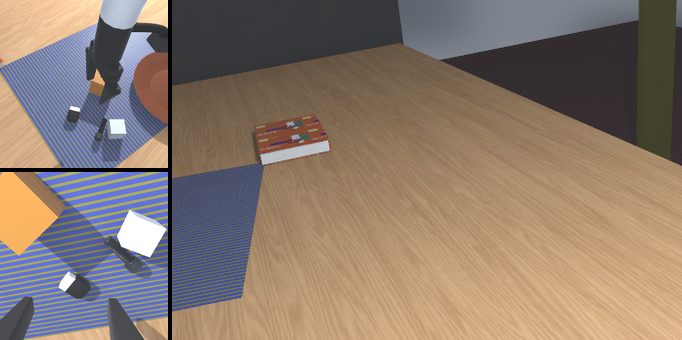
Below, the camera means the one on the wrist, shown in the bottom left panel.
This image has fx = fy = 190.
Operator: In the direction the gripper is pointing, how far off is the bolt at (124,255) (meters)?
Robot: 0.084 meters
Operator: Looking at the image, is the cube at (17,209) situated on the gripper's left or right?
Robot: left
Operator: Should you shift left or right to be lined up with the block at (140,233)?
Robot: right
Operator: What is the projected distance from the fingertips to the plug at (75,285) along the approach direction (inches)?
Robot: 3.3 inches
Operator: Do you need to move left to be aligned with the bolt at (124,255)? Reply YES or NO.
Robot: NO
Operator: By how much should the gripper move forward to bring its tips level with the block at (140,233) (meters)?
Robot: 0.065 meters
